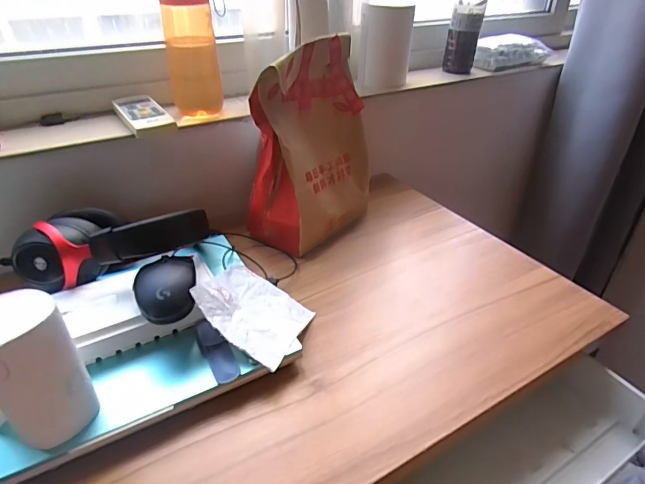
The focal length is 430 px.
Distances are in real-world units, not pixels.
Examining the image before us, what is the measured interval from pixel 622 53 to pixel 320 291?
30.38 inches

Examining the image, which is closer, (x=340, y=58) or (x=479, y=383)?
(x=479, y=383)

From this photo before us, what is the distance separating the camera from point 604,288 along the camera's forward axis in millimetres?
1197

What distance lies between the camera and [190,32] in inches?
23.26

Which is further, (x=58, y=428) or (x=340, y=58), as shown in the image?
(x=340, y=58)

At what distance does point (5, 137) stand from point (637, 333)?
58.62 inches

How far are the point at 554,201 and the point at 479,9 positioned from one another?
46.8 centimetres

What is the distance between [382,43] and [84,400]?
0.68 meters

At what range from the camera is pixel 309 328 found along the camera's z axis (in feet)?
1.66

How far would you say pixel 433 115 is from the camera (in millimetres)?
900

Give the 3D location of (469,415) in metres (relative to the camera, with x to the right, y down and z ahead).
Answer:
(0.140, 0.165, 0.408)

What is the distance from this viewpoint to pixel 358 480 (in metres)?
0.36

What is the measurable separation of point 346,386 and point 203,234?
26.5 centimetres

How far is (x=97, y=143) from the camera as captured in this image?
0.56 metres

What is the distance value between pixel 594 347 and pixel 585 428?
0.308 ft

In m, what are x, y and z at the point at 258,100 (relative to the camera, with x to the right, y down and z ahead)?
(-0.082, -0.179, 0.544)

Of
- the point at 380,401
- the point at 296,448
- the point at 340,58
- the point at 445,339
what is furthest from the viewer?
the point at 340,58

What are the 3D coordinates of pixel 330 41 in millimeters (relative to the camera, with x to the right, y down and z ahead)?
(11, -278, 593)

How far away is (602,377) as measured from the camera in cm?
49.1

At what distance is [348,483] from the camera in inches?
13.91

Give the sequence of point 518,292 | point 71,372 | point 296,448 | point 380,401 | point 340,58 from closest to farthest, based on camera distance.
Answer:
point 71,372
point 296,448
point 380,401
point 518,292
point 340,58

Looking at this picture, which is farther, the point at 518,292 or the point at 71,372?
the point at 518,292

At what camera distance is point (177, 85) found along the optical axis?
610 millimetres
